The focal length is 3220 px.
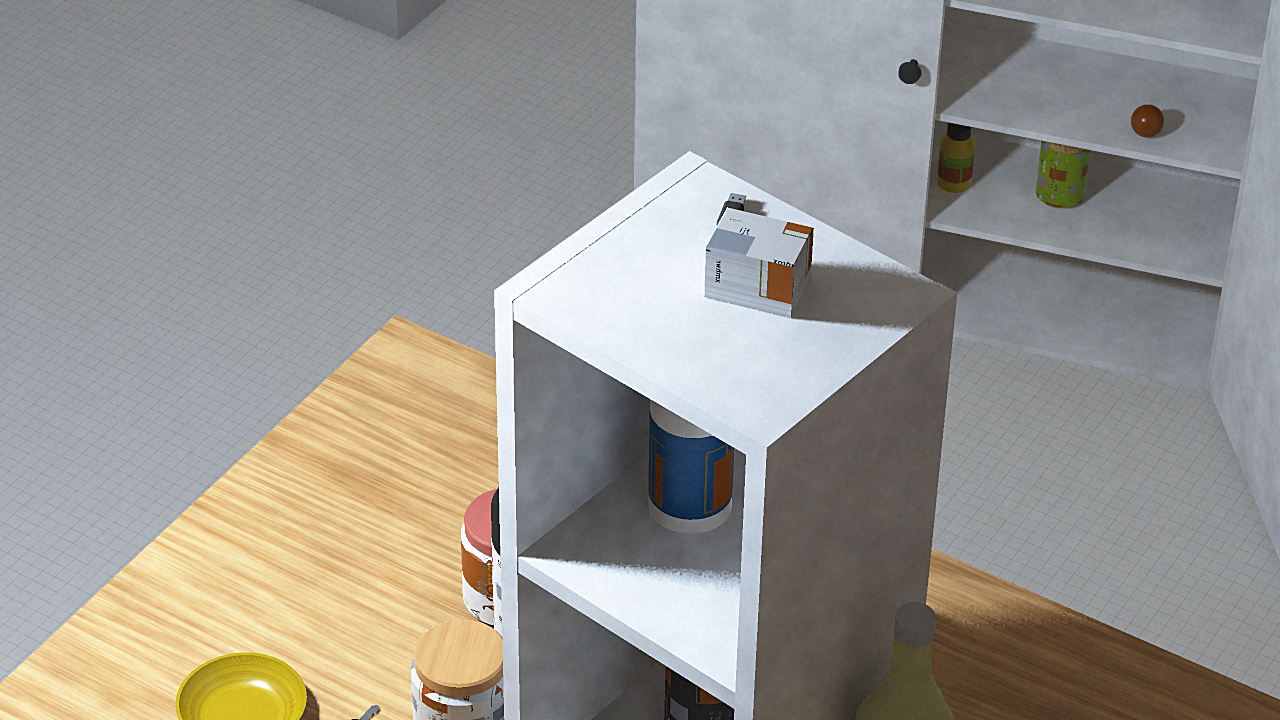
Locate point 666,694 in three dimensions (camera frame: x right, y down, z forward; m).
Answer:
(0.022, 0.273, 2.623)

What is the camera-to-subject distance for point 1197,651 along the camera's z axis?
3694 millimetres

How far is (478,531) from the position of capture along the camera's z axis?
8.911ft

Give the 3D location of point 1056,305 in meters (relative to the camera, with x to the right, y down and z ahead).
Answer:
(0.535, -0.070, 4.137)

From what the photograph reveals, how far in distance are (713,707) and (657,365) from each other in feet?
1.512

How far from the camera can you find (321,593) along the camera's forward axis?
2797 millimetres

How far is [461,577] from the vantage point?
2.813 metres

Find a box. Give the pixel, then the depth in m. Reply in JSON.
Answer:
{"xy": [758, 262], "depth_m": 2.248}

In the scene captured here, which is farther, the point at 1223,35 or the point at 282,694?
the point at 1223,35

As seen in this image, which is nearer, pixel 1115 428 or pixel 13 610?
pixel 13 610

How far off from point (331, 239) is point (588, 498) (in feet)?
5.901

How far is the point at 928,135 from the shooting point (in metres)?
3.893

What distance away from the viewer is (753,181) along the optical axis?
4022 mm

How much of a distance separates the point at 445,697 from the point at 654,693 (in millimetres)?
198

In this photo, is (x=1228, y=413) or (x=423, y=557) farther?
(x=1228, y=413)

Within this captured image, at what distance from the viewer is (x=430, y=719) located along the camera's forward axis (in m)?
2.606

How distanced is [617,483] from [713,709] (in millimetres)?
219

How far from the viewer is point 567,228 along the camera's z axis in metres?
4.259
